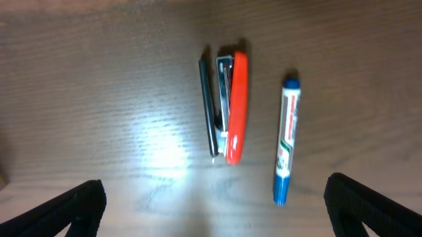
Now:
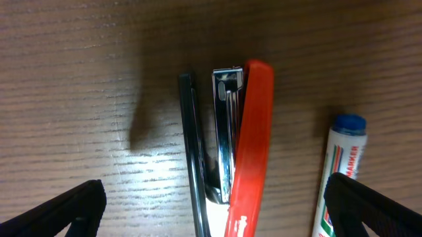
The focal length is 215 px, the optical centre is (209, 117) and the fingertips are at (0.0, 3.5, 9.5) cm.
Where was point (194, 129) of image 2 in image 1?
[207, 92]
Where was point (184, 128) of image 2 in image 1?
[203, 91]
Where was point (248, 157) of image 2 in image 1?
[236, 103]
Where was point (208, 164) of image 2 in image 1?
[215, 112]
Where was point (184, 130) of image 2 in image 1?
[202, 93]
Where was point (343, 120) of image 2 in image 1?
[288, 82]
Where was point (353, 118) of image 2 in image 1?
[292, 80]
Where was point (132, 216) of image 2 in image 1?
[170, 147]
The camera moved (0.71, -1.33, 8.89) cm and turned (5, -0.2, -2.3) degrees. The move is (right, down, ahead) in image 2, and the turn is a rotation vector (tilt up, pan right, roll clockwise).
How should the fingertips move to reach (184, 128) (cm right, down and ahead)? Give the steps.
Same point in image 1: (203, 91)
Lens distortion: small
Corrected for the turn = (203, 91) rotated by (-5, 0.2, 2.3) degrees = (204, 110)
Parallax in x = 204 − 184 = 20 px
Pixels from centre = 204 − 209 = -5 px
Depth = (focal length × move right − pixels from centre × move ahead) / parallax = (215 × 0.71 − (-5) × 8.89) / 20 = (152.65 − (-44.45)) / 20 = 197.1 / 20 = 9.9 cm
Right of the camera = (x − centre x) × depth / focal length = (184 − 209) × 9.9 / 215 = -1.2 cm
Down from the camera = (y − centre y) × depth / focal length = (128 − 117) × 9.9 / 215 = 0.5 cm
From the fingertips = (right, down, depth) − fingertips = (-1.2, 0.5, 9.9) − (0.0, 3.5, 9.5) = (-1.2, -3.0, 0.4) cm
Between the fingers? no
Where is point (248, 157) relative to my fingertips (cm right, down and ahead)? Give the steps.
Same point in image 1: (236, 103)
Lens distortion: small
Corrected for the turn = (236, 103) rotated by (-5, 0.2, 2.3) degrees = (237, 123)
Parallax in y = 123 − 157 = -34 px
Pixels from centre = 123 − 117 = 6 px
Depth = (focal length × move down − pixels from centre × move ahead) / parallax = (215 × (-1.33) − 6 × 8.89) / (-34) = (-285.95 − 53.34) / (-34) = -339.29 / (-34) = 10.0 cm
Right of the camera = (x − centre x) × depth / focal length = (248 − 209) × 10.0 / 215 = 1.8 cm
Down from the camera = (y − centre y) × depth / focal length = (157 − 117) × 10.0 / 215 = 1.9 cm
From the fingertips = (right, down, depth) − fingertips = (1.8, 1.9, 10.0) − (0.0, 3.5, 9.5) = (1.8, -1.6, 0.5) cm
Between the fingers? maybe
